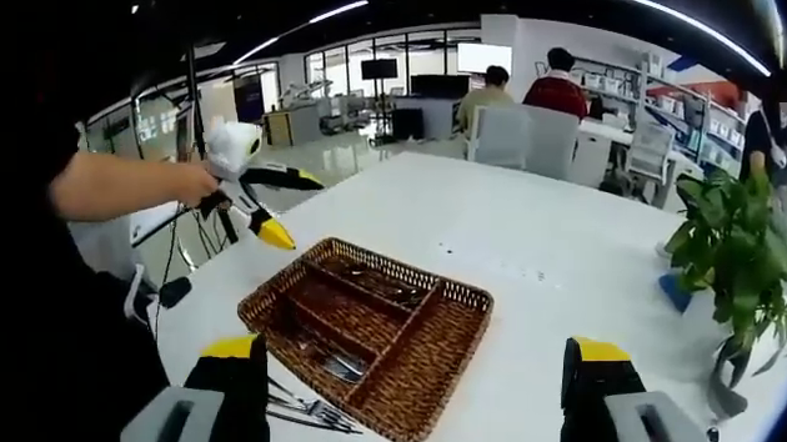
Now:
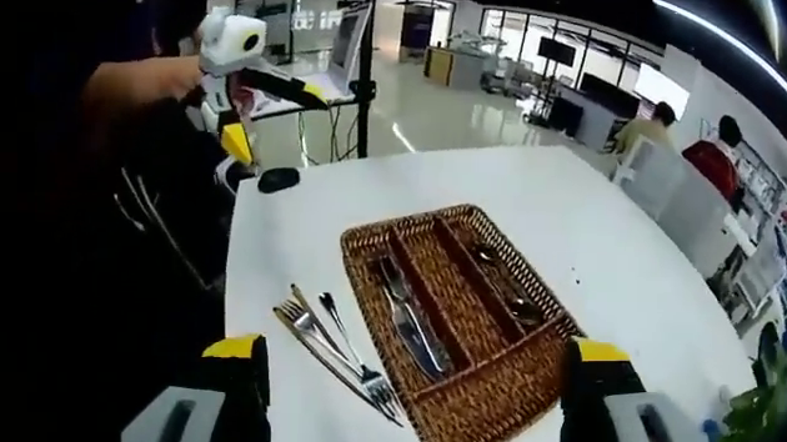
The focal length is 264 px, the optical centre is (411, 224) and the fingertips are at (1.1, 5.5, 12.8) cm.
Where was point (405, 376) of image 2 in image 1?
[338, 392]
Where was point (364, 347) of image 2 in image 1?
[296, 387]
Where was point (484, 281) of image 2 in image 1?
[361, 291]
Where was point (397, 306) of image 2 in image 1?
[305, 344]
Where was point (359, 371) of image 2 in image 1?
[301, 407]
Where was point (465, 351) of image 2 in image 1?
[371, 349]
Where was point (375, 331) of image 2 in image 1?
[297, 371]
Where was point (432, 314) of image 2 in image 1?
[334, 336]
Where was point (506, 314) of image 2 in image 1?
[391, 305]
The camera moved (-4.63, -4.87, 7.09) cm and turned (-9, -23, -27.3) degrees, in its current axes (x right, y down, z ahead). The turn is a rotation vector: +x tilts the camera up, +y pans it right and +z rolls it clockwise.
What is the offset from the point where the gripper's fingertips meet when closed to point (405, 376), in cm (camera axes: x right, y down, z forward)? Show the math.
Match in image 1: (338, 392)
Lens distortion: significant, but it mostly cancels in the depth
With the camera's turn undone = (338, 392) rotated by (9, 23, 27.3) degrees = (393, 309)
Shift in y = 309 - 376 = -67 px
Pixels from centre = 309 - 224 = 85 px
Depth = (focal length * move down - pixels from centre * move ahead) / shift = (264 * (-4.87) - 85 * 7.09) / (-67) = (-1285.68 - 602.65) / (-67) = -1888.33 / (-67) = 28.2 cm
Right of the camera: about -0.8 cm
Down from the camera: about 18.5 cm
Offset = (right, down, depth) - fingertips = (-0.8, 18.5, 28.2) - (1.1, 5.5, 12.8) = (-1.9, 13.0, 15.4) cm
Between the fingers? no
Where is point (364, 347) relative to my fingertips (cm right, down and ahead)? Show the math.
Match in image 1: (296, 387)
Lens distortion: too large to triangulate
Estimated depth: about 31.1 cm
Right of the camera: about -6.1 cm
Down from the camera: about 16.0 cm
Offset = (right, down, depth) - fingertips = (-6.1, 16.0, 31.1) - (1.1, 5.5, 12.8) = (-7.2, 10.5, 18.3) cm
Between the fingers? no
